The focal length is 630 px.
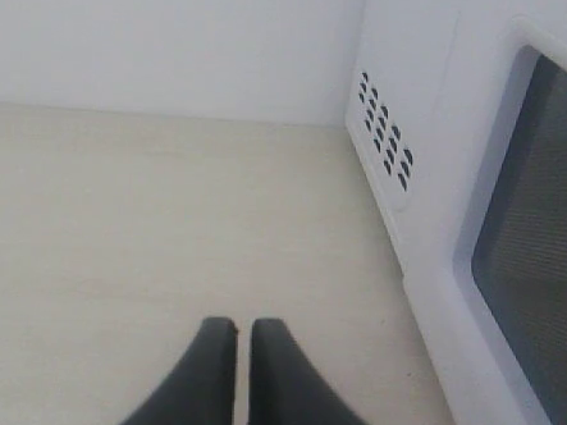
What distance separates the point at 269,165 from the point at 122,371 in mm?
281

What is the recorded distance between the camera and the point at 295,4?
60.1 centimetres

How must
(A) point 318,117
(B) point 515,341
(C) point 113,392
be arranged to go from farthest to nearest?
(A) point 318,117
(C) point 113,392
(B) point 515,341

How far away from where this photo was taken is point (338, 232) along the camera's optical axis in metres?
0.51

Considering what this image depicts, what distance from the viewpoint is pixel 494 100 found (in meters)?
0.33

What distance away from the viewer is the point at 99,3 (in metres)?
0.59

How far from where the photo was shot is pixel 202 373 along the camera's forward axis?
92 mm

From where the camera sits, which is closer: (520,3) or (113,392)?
(520,3)

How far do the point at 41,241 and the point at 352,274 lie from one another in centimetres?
22.9

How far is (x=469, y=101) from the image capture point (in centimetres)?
35.3

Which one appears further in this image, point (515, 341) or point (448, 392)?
point (448, 392)

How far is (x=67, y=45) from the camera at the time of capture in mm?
615

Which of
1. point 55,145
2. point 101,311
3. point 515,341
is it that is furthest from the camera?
point 55,145

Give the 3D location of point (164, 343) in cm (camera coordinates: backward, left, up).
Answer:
(-38.2, 7.3, -8.0)

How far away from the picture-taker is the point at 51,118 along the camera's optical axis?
2.074ft

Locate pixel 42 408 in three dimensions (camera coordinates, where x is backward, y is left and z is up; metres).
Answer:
(-0.332, 0.129, -0.105)

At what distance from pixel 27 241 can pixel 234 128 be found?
26.6 centimetres

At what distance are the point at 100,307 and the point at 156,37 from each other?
31.4 cm

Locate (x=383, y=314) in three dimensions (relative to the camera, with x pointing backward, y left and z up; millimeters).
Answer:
(-426, -67, -68)

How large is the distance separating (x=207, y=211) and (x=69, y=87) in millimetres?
239

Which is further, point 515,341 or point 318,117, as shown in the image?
point 318,117

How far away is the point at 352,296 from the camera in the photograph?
17.29 inches

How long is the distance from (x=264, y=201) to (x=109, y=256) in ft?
0.47
